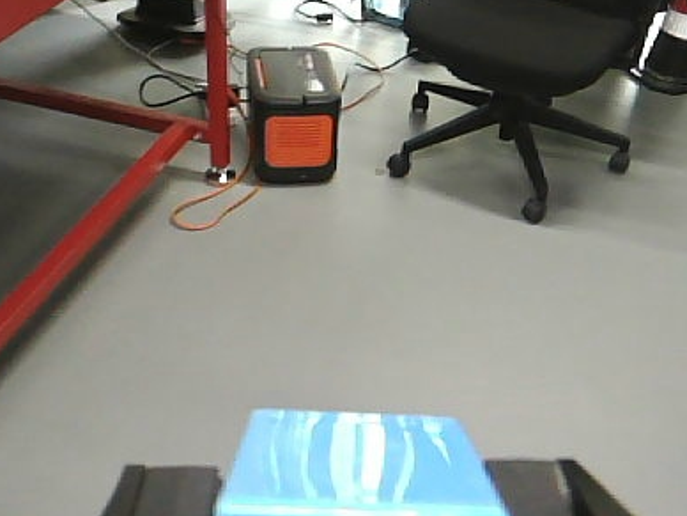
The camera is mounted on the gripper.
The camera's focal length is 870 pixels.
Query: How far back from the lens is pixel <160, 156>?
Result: About 2.038 m.
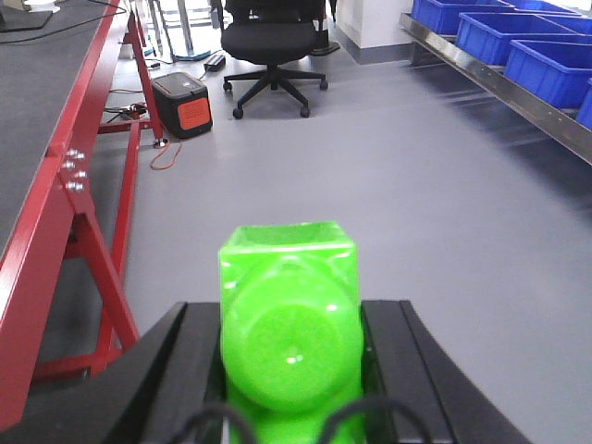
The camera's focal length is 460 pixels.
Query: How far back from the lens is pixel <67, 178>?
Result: About 0.810 m.
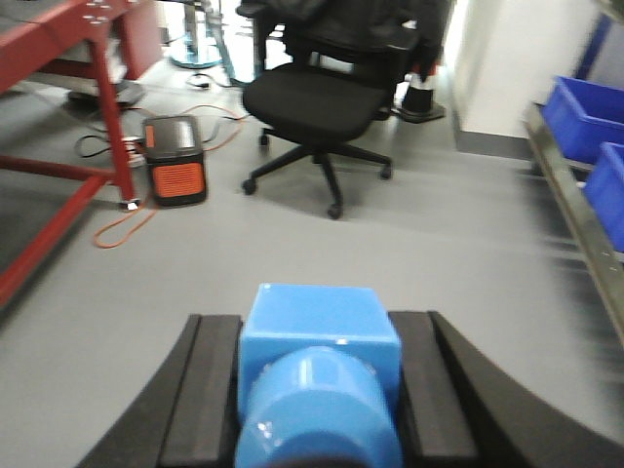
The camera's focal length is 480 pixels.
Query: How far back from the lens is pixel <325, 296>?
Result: About 0.104 m.
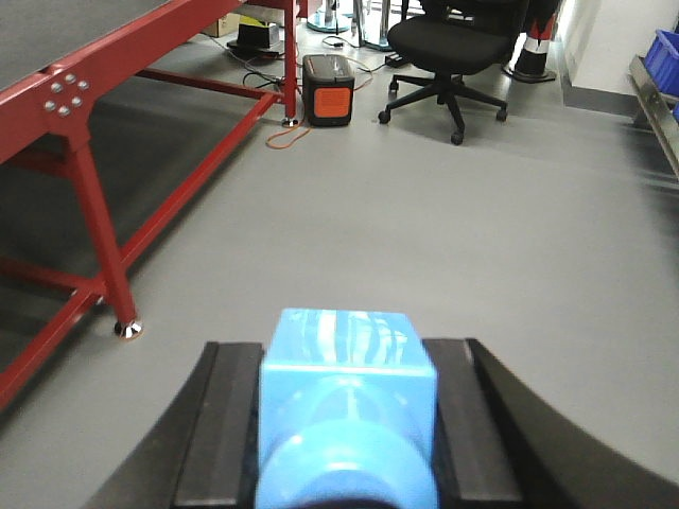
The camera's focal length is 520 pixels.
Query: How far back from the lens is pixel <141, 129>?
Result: About 2.354 m.
